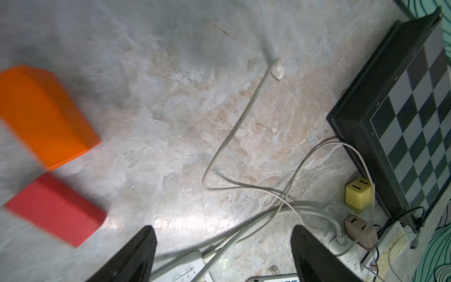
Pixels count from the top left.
[request] If the camera focused exactly on the yellow charger, would the red block at pixel (x=56, y=210) be blurred because it lies behind the focus or in front of the focus?
[reply] In front of the focus.
[request] If the yellow charger is to end up where the red block at pixel (x=56, y=210) is now, must it go left or right in the camera view?
[reply] Left.
[request] Sweeping your eyes across this photo in one direction, from which side, left or right, should you start so that the yellow charger is seen before the orange block at pixel (x=44, y=114)?
[reply] Right.
[request] In a re-render with exponential distance fog, which would show weaker contrast, the yellow charger or the orange block at pixel (x=44, y=114)?
[reply] The yellow charger.
[request] Plotting raw top-origin pixel (x, y) centers on a standard y-up chart, which point sits nearer the chart's top, the orange block at pixel (x=44, y=114) or the yellow charger?
[reply] The yellow charger.
